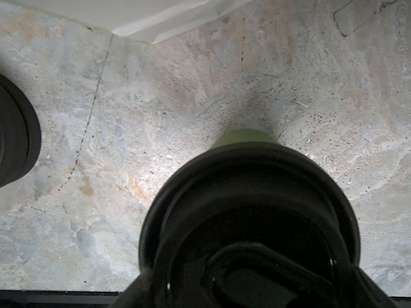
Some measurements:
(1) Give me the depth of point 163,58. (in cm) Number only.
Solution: 19.1
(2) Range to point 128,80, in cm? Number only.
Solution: 19.9
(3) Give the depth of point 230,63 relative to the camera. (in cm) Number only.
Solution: 18.4
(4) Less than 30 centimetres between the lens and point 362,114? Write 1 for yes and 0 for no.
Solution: 1
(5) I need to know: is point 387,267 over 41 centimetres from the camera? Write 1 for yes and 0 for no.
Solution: 0
